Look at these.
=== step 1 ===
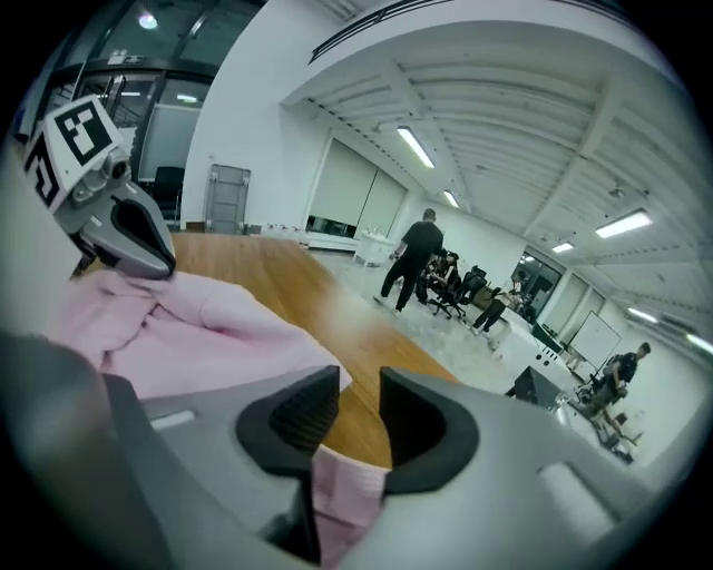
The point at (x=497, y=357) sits 2.32 metres from the camera.
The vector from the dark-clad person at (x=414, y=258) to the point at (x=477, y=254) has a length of 3.99 metres.
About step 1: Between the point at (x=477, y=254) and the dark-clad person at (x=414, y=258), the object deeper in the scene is the point at (x=477, y=254).
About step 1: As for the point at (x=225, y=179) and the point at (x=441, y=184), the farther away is the point at (x=441, y=184).
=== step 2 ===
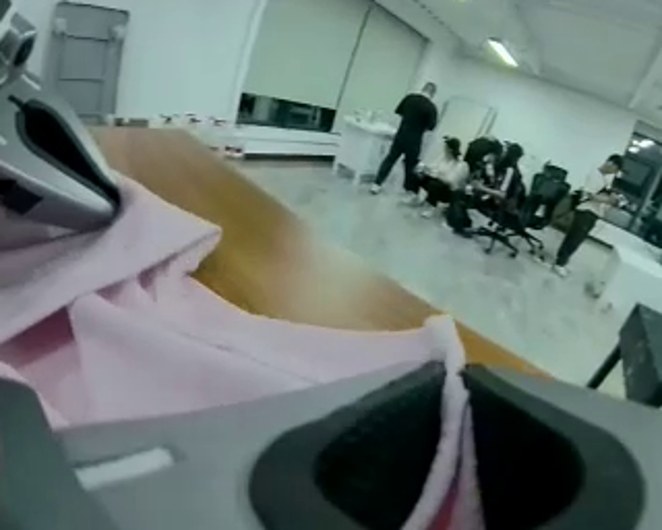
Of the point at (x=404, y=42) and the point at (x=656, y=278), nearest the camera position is the point at (x=656, y=278).
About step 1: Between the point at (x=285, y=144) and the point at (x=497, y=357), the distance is 5.34 metres.
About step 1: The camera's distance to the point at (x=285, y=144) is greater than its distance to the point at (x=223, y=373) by 2.22 metres.
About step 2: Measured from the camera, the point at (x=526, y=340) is 1.89 metres away.
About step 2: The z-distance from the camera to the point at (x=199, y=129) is 3.19 metres.
